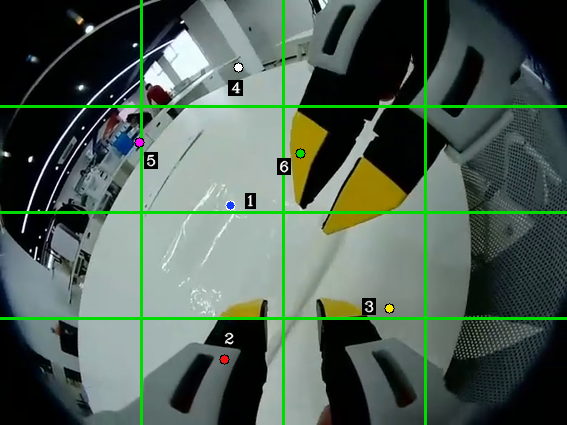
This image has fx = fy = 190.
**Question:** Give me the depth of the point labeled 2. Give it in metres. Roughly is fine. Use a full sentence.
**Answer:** The distance between the lens and the point labeled 2 is 0.05 m.

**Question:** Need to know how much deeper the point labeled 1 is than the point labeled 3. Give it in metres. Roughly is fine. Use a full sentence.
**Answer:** Measured from the camera, the point labeled 1 sits behind the point labeled 3 by 0.13 m.

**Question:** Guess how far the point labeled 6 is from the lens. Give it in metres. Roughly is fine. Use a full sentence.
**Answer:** The camera's distance to the point labeled 6 comes out to 0.08 m.

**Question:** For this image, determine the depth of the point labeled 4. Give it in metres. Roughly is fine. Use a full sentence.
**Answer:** The point labeled 4 lies at roughly 3.11 m from the camera.

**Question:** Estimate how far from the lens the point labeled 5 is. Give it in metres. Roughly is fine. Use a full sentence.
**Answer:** The picture puts the point labeled 5 at a depth of 1.67 m.

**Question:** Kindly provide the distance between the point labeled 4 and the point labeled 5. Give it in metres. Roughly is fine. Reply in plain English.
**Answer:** Straight-line distance, the point labeled 4 to the point labeled 5: 2.86 m.

